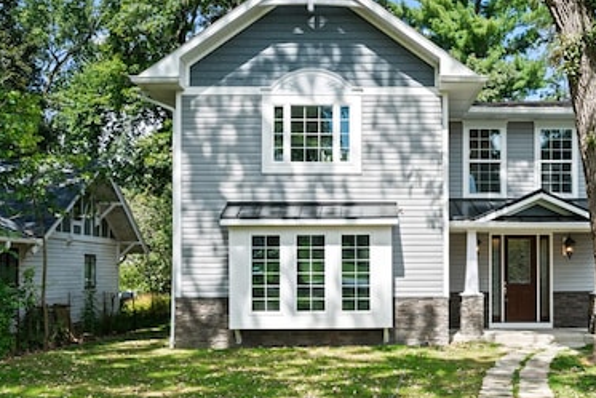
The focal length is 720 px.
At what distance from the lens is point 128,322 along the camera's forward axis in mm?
21569

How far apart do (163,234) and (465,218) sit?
21.9 m

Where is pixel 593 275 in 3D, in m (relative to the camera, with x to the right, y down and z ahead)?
(7.15, 1.86, 16.75)

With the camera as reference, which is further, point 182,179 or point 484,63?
point 484,63

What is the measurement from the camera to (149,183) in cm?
2543

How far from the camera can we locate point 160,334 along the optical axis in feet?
65.2

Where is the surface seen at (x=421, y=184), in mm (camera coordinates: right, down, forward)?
(2587, -303, 14918)

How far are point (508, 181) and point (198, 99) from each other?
7.77 metres

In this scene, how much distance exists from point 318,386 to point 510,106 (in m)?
9.90

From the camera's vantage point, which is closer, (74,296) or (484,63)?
(74,296)

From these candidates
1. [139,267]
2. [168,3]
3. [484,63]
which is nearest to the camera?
[168,3]

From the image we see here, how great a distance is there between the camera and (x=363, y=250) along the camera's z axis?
1459 cm

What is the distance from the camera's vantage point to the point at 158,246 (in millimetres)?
35240

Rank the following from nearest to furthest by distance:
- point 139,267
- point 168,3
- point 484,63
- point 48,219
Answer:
point 48,219, point 168,3, point 484,63, point 139,267

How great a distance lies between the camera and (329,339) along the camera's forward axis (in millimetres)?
14856

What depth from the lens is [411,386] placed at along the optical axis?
9.91 meters

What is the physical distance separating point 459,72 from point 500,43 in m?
18.3

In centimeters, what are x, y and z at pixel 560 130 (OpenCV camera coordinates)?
(654, -172, 1736)

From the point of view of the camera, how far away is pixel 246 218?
1454 centimetres

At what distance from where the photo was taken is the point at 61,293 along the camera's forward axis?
65.7 feet

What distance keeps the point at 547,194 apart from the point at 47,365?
1079 cm

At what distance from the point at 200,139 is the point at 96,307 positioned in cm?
921

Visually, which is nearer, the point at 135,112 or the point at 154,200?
the point at 135,112
